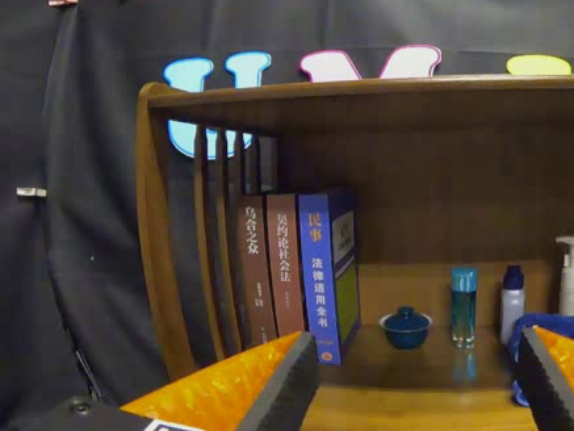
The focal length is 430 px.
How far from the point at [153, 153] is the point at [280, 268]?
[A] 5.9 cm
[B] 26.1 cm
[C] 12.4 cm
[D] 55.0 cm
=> [B] 26.1 cm
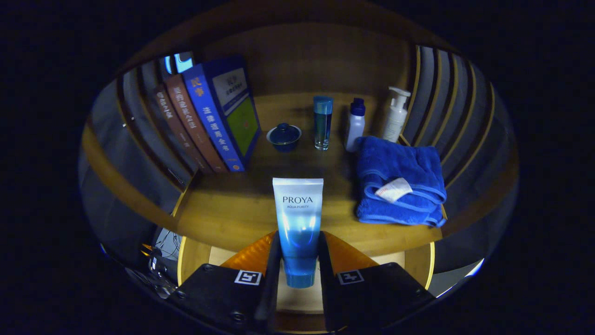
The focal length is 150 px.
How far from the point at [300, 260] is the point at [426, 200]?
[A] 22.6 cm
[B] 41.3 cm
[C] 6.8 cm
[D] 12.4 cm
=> [A] 22.6 cm
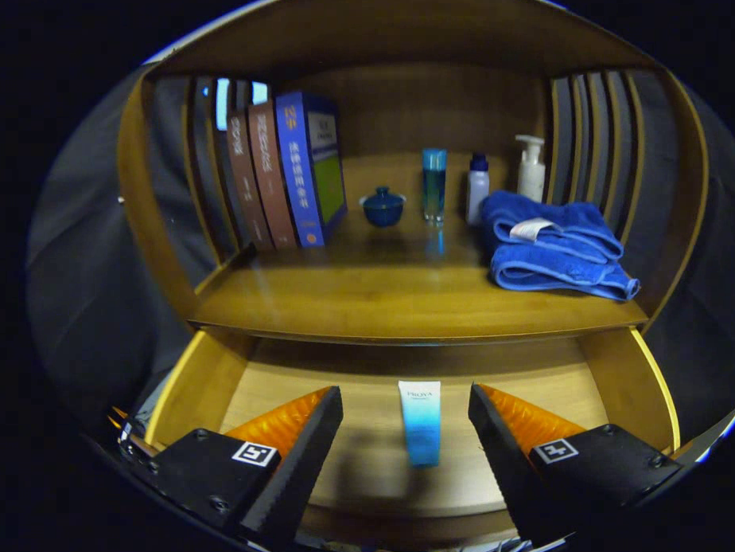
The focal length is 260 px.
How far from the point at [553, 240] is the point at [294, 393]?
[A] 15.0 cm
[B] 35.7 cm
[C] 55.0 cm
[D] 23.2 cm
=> [B] 35.7 cm
